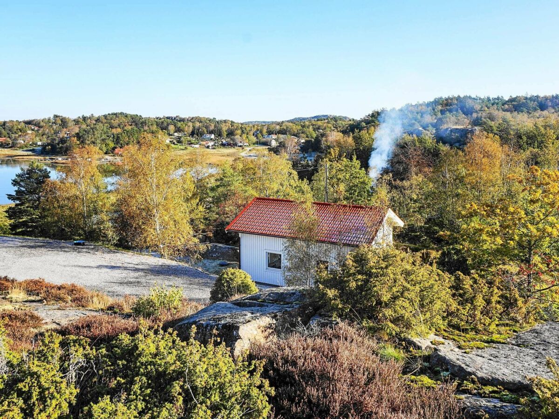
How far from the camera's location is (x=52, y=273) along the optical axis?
17.8 metres

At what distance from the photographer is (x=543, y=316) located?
7.79 m

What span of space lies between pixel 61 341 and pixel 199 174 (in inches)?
1264

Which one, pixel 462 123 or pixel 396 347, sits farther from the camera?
pixel 462 123

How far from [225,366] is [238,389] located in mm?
288

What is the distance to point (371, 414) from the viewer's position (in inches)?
135

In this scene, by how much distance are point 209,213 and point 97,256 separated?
11.2 meters

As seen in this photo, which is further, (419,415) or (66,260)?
(66,260)

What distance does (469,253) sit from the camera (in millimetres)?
12344

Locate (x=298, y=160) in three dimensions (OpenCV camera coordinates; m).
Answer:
(3.03, -7.71, 59.22)

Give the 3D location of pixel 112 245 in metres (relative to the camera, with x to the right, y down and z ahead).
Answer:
(-11.12, 2.40, 25.08)

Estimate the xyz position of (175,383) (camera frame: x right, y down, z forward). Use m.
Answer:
(-0.91, 1.53, 3.31)

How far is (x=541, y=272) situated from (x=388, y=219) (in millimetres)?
8352

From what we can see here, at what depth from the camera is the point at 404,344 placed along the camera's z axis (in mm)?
5535

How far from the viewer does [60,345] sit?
5141 mm

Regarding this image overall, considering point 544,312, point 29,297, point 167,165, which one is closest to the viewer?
point 544,312

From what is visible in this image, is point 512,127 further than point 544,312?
Yes

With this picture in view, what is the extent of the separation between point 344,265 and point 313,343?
8.40 feet

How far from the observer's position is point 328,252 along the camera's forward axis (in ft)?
51.4

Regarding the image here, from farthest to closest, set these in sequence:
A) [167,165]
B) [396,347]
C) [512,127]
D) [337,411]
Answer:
[512,127], [167,165], [396,347], [337,411]

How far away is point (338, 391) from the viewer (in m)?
3.64

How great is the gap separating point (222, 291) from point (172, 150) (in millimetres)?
15547

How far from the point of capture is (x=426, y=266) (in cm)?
741
